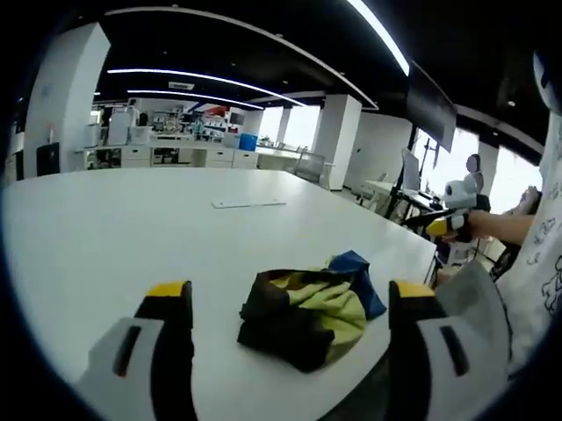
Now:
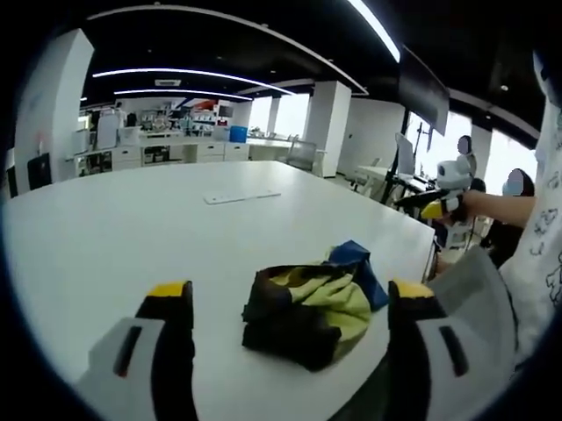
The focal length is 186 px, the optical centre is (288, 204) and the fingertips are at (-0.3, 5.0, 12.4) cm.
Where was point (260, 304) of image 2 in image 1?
[259, 304]
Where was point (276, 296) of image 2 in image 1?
[274, 298]
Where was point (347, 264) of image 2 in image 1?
[345, 272]
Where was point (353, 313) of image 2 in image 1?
[348, 320]
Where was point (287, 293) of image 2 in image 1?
[285, 295]
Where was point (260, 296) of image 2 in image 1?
[259, 296]
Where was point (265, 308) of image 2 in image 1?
[263, 308]
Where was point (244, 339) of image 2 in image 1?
[240, 336]
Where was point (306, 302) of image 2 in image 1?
[303, 305]
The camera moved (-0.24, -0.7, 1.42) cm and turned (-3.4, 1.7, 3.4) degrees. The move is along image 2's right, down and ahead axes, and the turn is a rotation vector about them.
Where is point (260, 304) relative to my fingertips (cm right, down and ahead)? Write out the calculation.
Match in image 1: (259, 304)
Lens distortion: noticeable, but triangulation still works here
With the camera's turn undone = (259, 304) rotated by (3.4, -1.7, -3.4) degrees = (260, 292)
Disparity in y = 292 − 304 = -12 px
Pixels from centre = 292 − 204 = 88 px
Depth = (focal length × move down − pixels from centre × move ahead) ÷ disparity = (186 × (-0.7) − 88 × 1.42) ÷ (-12) = (-130.2 − 124.96) ÷ (-12) = -255.16 ÷ (-12) = 21.3 cm
Right of the camera ≈ -3.6 cm
Down from the camera ≈ 12.9 cm
From the fingertips = (right, down, depth) − fingertips = (-3.6, 12.9, 21.3) − (-0.3, 5.0, 12.4) = (-3.3, 7.9, 8.9) cm
Would closing now pinch that exact spot? no
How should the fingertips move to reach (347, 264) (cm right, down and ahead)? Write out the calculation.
Match in image 1: (345, 272)
Lens distortion: small
With the camera's turn undone = (345, 272) rotated by (3.4, -1.7, -3.4) degrees = (341, 256)
Disparity in y = 256 − 264 = -8 px, too small to triangulate
Depth ≈ 30.1 cm
Right of the camera ≈ 10.3 cm
Down from the camera ≈ 10.4 cm
From the fingertips = (right, down, depth) − fingertips = (10.3, 10.4, 30.1) − (-0.3, 5.0, 12.4) = (10.6, 5.4, 17.7) cm
Would closing now pinch that exact spot? no
